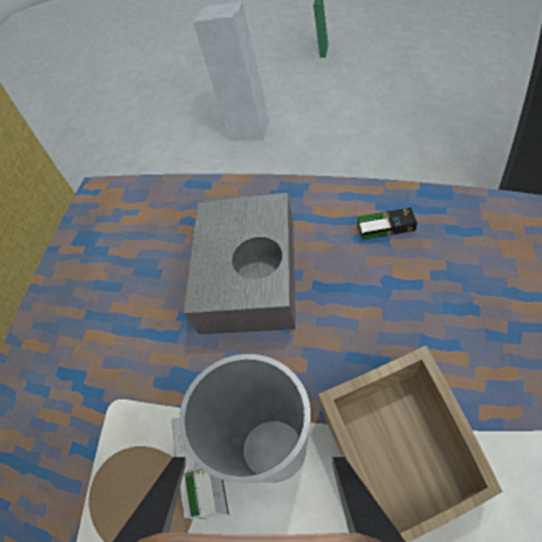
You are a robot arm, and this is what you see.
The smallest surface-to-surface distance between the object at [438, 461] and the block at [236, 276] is 3 inches.
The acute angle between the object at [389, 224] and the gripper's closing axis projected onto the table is 6°.
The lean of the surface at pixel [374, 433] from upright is 90°.
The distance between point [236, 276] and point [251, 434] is 5 inches.
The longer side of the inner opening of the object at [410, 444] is 4 inches.
